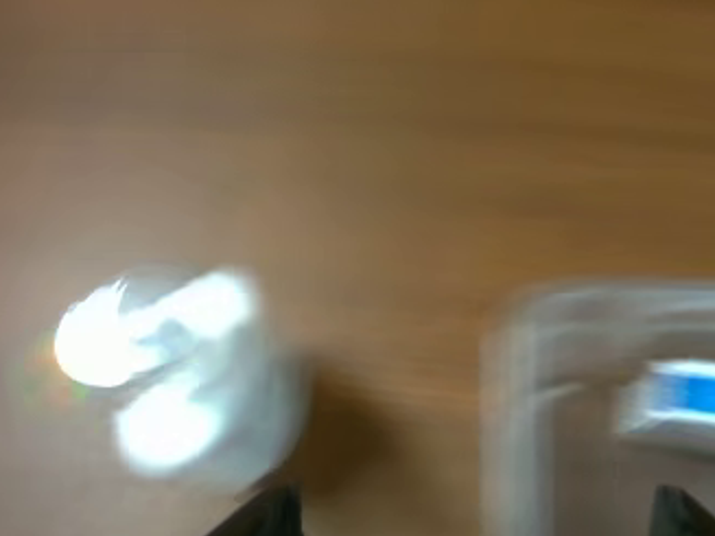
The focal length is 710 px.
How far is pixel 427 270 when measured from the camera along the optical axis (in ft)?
1.093

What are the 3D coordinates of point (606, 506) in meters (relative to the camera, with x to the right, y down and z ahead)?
(0.105, 0.101, 0.286)

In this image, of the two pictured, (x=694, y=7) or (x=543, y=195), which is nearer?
(x=543, y=195)

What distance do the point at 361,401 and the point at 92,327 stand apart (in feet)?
0.483

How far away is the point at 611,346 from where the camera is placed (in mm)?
310

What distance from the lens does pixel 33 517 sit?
0.312m

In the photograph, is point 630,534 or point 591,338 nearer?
point 630,534

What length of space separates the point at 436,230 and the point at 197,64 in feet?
0.512

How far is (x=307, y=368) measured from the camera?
12.68 inches

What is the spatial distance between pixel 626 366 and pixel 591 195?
8.7 cm

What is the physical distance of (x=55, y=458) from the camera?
0.320m

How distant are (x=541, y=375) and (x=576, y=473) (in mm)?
45

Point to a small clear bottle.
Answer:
(165,366)

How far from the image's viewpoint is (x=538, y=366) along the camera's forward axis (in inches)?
12.22

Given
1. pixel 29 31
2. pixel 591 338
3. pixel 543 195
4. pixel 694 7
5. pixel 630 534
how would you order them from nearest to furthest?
pixel 630 534 < pixel 591 338 < pixel 543 195 < pixel 694 7 < pixel 29 31

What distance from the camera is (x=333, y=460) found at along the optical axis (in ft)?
1.004

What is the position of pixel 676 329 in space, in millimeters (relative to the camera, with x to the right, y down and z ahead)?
(147, 28, 309)

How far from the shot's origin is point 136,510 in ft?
1.011
